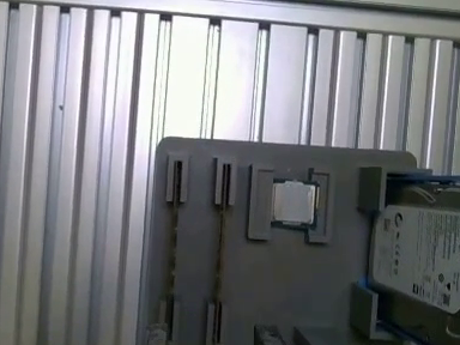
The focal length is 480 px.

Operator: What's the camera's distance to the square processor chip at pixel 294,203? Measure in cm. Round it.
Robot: 36
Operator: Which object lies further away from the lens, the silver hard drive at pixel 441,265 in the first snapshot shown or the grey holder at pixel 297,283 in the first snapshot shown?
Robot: grey holder
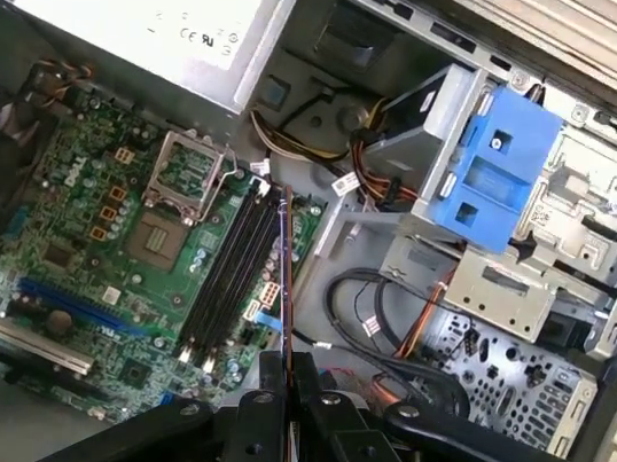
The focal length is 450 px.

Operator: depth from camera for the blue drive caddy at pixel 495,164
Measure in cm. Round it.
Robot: 24
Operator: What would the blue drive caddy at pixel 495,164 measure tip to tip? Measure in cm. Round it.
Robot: 8
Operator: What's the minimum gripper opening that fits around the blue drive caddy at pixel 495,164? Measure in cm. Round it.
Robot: 4
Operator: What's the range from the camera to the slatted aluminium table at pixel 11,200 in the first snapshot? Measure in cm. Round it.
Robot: 37
